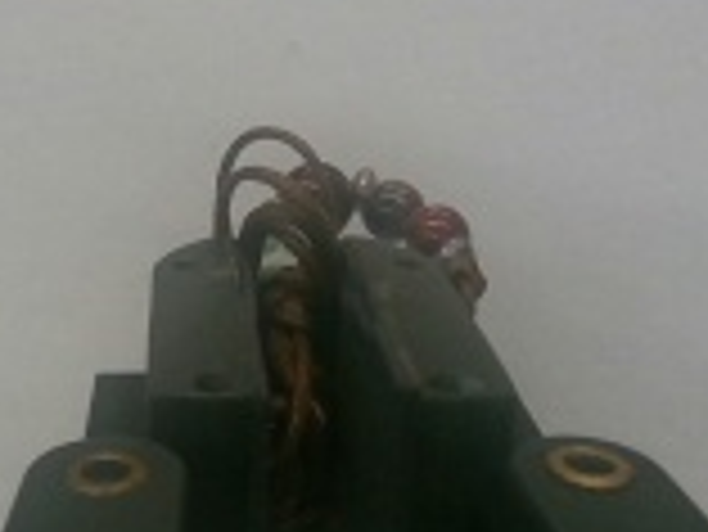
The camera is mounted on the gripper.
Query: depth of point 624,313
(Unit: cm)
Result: 18 centimeters.
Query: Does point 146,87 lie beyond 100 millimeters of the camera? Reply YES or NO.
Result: YES.
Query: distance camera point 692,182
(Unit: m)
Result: 0.20 meters.
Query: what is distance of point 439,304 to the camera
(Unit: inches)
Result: 4 inches.
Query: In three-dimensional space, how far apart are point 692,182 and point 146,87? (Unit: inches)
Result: 4 inches.
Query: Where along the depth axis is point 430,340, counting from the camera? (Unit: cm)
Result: 9 centimeters.
